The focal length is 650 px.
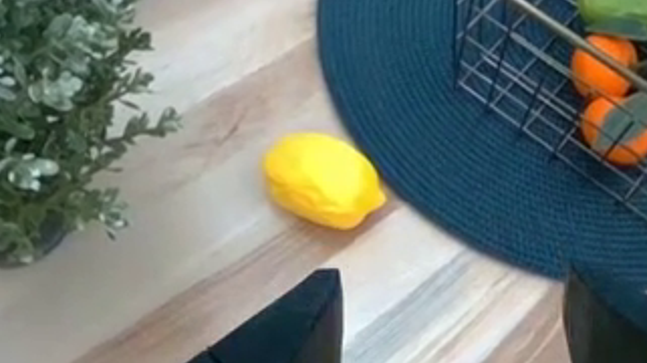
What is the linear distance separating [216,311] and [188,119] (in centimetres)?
12.4

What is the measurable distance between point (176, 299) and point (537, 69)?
0.273 m

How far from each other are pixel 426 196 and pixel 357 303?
0.077 m

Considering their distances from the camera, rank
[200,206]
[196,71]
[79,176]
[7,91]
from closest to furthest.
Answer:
[7,91] → [79,176] → [200,206] → [196,71]

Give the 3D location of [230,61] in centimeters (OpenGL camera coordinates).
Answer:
(-5.9, 7.8, -43.5)

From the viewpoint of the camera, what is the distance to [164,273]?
372 millimetres

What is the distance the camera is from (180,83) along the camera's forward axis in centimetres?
42.7

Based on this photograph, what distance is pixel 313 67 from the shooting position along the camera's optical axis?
1.421 feet

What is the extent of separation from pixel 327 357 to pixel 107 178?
1.096 ft

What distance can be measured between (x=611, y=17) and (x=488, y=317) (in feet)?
0.698

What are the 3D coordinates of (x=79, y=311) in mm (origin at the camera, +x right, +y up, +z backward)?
(-129, -70, -363)

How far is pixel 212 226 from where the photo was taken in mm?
384

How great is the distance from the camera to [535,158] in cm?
40.1

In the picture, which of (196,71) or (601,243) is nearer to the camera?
(601,243)

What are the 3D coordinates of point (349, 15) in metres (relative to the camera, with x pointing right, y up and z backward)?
(0.019, 0.114, -0.449)

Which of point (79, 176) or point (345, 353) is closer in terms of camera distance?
point (79, 176)

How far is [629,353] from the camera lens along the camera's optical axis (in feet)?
0.256

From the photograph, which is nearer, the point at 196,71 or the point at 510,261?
the point at 510,261

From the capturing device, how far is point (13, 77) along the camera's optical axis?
21.9 centimetres

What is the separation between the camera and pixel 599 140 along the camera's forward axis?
377 mm

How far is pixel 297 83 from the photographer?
42.8cm

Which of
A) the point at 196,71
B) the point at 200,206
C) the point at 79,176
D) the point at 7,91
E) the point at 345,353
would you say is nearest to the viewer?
the point at 7,91

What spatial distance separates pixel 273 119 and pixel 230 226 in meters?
0.075
